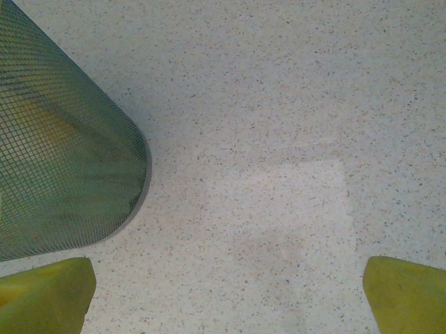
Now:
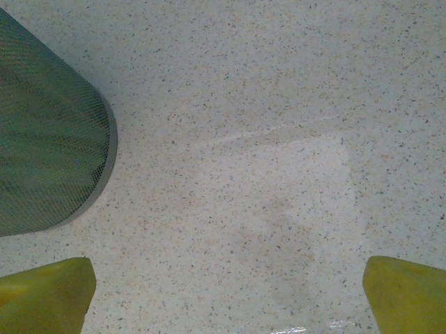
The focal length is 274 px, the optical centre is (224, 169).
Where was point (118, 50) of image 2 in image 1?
[157, 91]
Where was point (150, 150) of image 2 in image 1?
[180, 184]
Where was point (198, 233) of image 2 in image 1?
[218, 262]
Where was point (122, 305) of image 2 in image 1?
[145, 320]
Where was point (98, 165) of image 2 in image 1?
[136, 195]
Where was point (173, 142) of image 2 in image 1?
[201, 179]
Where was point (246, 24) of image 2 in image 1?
[272, 81]
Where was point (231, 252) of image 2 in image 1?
[246, 281]
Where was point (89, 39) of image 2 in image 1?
[132, 78]
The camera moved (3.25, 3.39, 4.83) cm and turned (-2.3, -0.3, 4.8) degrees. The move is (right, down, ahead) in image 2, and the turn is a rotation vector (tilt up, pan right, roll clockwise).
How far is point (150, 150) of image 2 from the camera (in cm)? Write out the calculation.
Same point in image 1: (180, 184)
Lens distortion: small
With the camera's turn undone = (180, 184) rotated by (2.3, 0.3, -4.8) degrees = (182, 177)
Shift in x = 182 - 150 = 32 px
Pixels from centre = 182 - 224 = -42 px
Depth = (focal length * move right - pixels from centre * move ahead) / shift = (274 * 3.25 - (-42) * 4.83) / 32 = (890.5 - (-202.86)) / 32 = 1093.36 / 32 = 34.2 cm
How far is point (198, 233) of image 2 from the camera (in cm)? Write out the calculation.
Same point in image 1: (218, 262)
Lens distortion: small
With the camera's turn undone = (218, 262) rotated by (2.3, 0.3, -4.8) degrees = (227, 250)
Shift in x = 227 - 198 = 29 px
Pixels from centre = 227 - 224 = 3 px
Depth = (focal length * move right - pixels from centre * move ahead) / shift = (274 * 3.25 - 3 * 4.83) / 29 = (890.5 - 14.49) / 29 = 876.01 / 29 = 30.2 cm
